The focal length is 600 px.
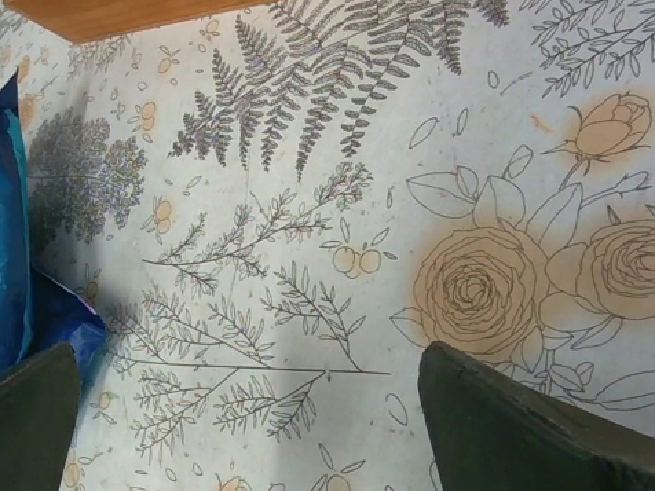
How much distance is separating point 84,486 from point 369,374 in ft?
0.52

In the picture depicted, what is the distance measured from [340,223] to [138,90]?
0.16 metres

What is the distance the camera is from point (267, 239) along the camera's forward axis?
233mm

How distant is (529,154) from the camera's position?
7.26 inches

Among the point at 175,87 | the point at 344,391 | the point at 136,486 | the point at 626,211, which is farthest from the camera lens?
the point at 175,87

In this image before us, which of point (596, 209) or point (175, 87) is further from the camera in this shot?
point (175, 87)

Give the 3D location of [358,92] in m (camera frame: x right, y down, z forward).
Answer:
(0.010, -0.056, 0.225)

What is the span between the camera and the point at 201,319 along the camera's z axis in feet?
0.80

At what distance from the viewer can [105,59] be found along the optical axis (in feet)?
1.10

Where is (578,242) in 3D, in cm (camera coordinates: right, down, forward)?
(6.7, 0.0, 17.0)

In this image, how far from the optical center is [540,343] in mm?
169

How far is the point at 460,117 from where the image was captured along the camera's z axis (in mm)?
200

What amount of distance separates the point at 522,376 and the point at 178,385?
138mm

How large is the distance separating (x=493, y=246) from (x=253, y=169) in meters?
0.11

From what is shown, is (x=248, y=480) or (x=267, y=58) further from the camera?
(x=267, y=58)

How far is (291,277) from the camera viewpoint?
222 mm

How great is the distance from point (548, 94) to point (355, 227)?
2.80 inches

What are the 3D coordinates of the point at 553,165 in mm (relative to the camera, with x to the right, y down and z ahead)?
(63, -22, 180)

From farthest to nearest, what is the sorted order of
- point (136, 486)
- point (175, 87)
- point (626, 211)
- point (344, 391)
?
point (175, 87) → point (136, 486) → point (344, 391) → point (626, 211)

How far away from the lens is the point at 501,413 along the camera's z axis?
10.2cm

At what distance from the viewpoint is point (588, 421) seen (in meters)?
0.10

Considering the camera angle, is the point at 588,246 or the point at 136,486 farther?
the point at 136,486

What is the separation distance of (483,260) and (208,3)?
18.1 cm
